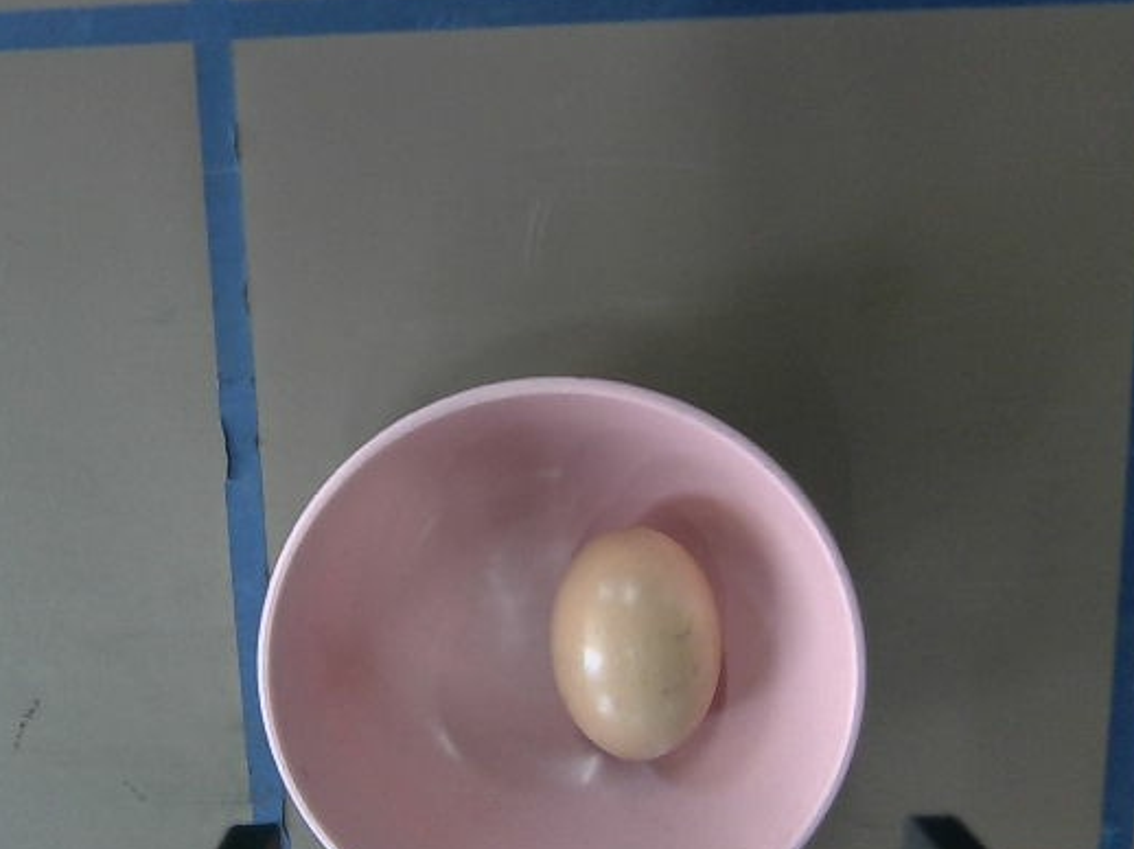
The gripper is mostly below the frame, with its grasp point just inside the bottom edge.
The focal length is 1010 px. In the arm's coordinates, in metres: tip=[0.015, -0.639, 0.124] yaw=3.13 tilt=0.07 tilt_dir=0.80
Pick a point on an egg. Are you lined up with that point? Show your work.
Egg: pixel (635, 620)
Spot straight below the gripper: (575, 657)
Error right in the picture ≈ 0.014 m
Error up in the picture ≈ 0.010 m
Picture right, in the arm's axes = (cos(yaw), sin(yaw)) = (cos(3.13), sin(3.13)) = (-1.000, 0.012)
Picture up, in the arm's axes = (-sin(yaw), cos(yaw)) = (-0.012, -1.000)
Move = error right × picture right + error up × picture up = 0.014 × (-1.000, 0.012) + 0.010 × (-0.012, -1.000) = (-0.014, -0.010) m
Target = tip + move = (0.015, -0.639) + (-0.014, -0.010) = (0.001, -0.649) m
Length of the move = √((-0.014)² + (-0.010)²) = 0.017 m
Lined up (within 0.02 m)? 0.017 < 0.02, so yes
